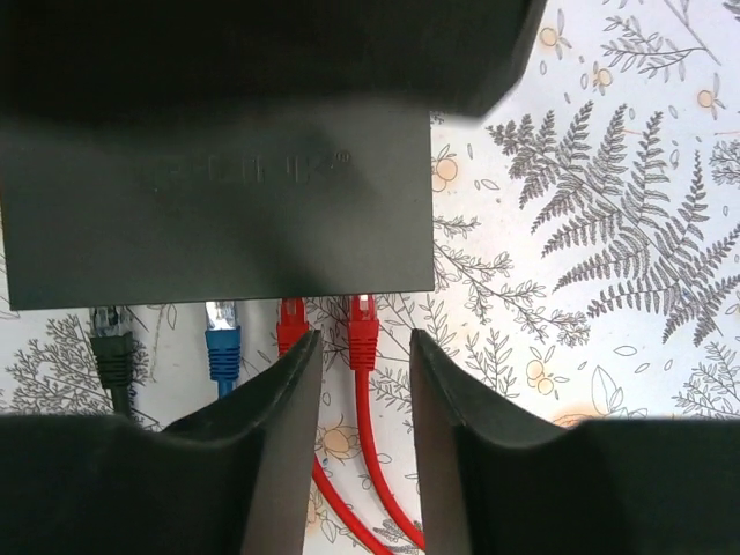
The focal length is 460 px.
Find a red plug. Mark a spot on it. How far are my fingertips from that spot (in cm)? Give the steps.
Where the fingertips would meet: pixel (366, 341), depth ≈ 14.9 cm
Red plug: pixel (363, 328), depth ≈ 19.0 cm
Ahead = object depth - fingertip depth = 19.0 - 14.9 = 4.1 cm
Right of the fingertips ≈ -0.1 cm
Down from the fingertips ≈ 0.0 cm
Total distance = √(ahead² + right² + down²) = √(4.1² + (-0.1)² + 0.0²) = 4.1 cm
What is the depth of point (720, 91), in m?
0.23
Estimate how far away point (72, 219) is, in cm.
16.4
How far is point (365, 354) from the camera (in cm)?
19.2
